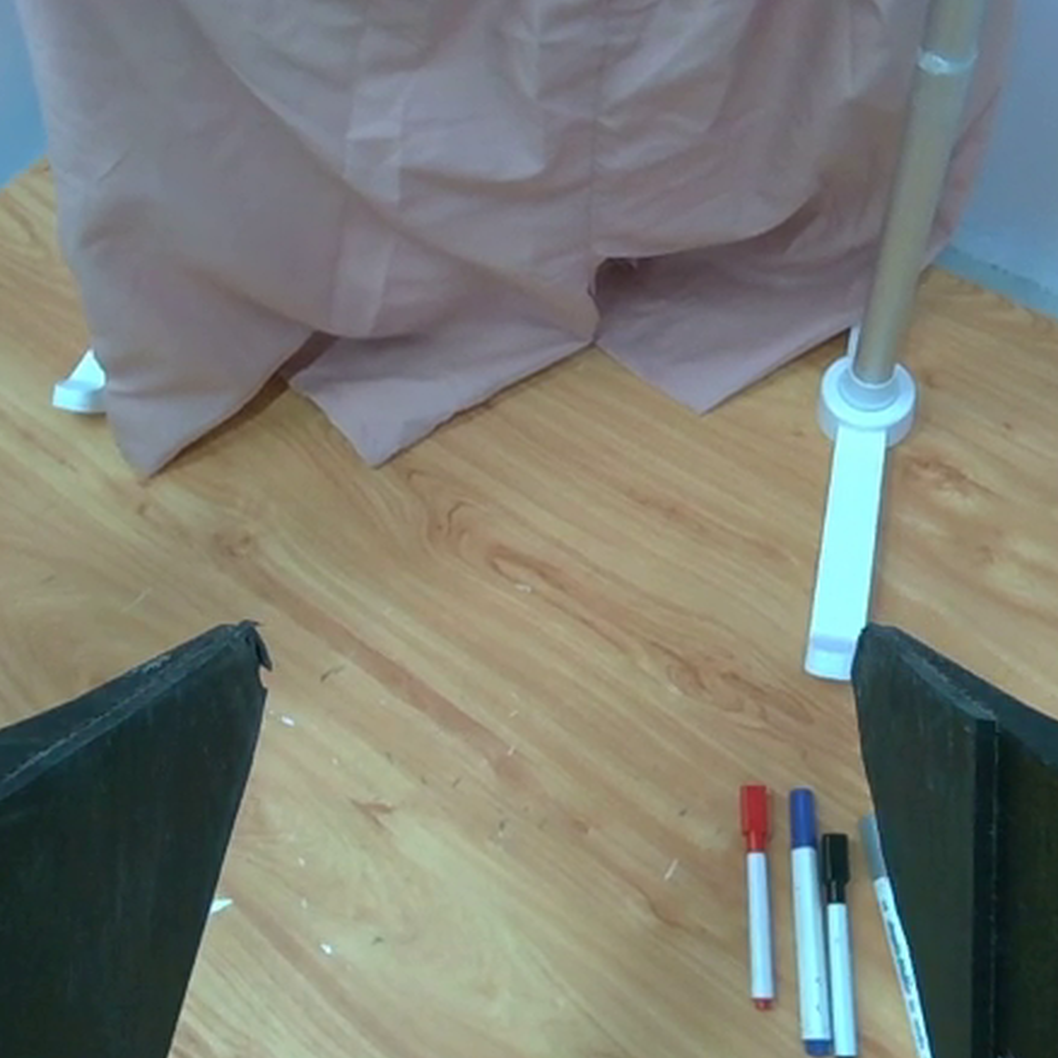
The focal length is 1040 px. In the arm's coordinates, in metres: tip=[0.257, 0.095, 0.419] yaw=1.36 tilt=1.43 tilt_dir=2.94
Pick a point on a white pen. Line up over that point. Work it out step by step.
White pen: at (830, 839)
Where the gripper would land: (627, 1011)
Gap right in the image ≈ 0.102 m
Gap up in the image ≈ 0.075 m
Image right, in the arm's axes = (cos(yaw), sin(yaw)) = (cos(1.36), sin(1.36)) = (0.209, 0.978)
Image up, in the arm's axes = (-sin(yaw), cos(yaw)) = (-0.978, 0.209)
Move = gap right × image right + gap up × image up = 0.102 × (0.209, 0.978) + 0.075 × (-0.978, 0.209) = (-0.052, 0.115) m
Goal = tip + move = (0.257, 0.095) + (-0.052, 0.115) = (0.205, 0.210) m
Distance to move = √((-0.052)² + 0.115²) = 0.126 m
Lined up before moving (within 0.02 m)? 0.126 ≥ 0.02, so no
